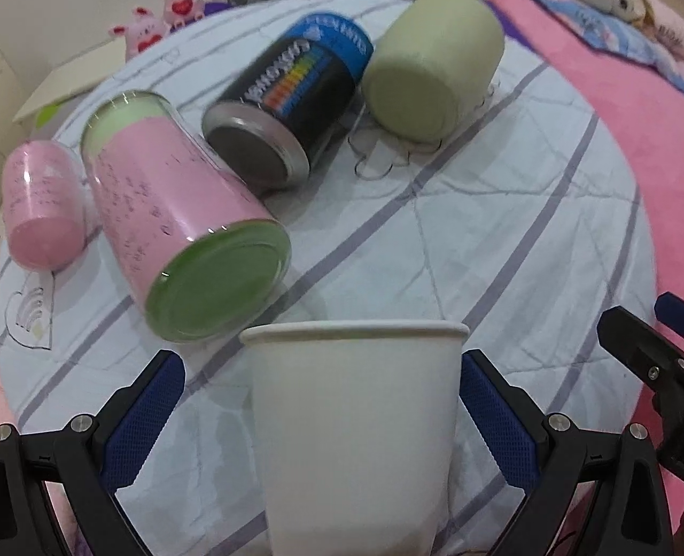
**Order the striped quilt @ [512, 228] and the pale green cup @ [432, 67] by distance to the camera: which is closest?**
the pale green cup

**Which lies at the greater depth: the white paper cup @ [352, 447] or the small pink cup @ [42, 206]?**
the small pink cup

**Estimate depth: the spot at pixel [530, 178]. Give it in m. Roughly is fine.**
around 0.17 meters

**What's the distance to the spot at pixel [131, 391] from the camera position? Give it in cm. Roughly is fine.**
around 8 centimeters

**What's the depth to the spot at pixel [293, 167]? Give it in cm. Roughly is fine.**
around 15 centimeters

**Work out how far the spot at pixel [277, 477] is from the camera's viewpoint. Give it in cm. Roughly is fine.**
around 8 centimeters

